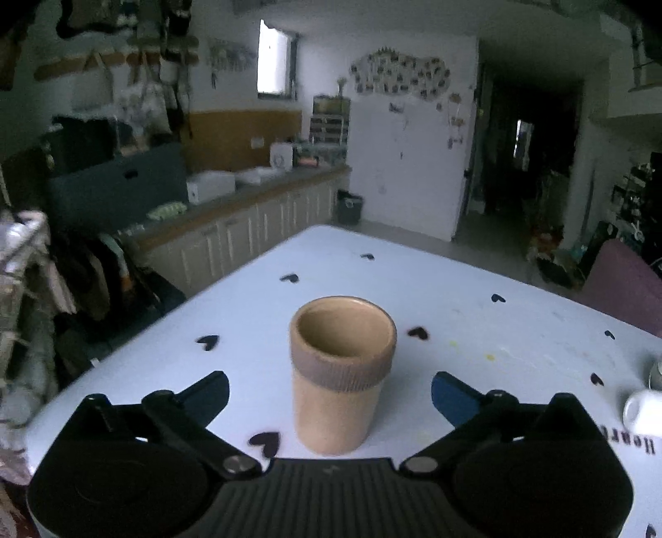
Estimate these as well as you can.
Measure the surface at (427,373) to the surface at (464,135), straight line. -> 253.6 centimeters.
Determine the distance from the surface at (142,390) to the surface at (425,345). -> 32.8 centimeters.
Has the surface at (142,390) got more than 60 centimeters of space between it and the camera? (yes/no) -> No.
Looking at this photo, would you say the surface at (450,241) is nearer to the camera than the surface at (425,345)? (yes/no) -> No.
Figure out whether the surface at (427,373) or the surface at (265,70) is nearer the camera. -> The surface at (427,373).
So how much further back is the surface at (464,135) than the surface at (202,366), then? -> 181.7 centimeters.
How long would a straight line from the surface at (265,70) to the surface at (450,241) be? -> 230.3 centimeters.
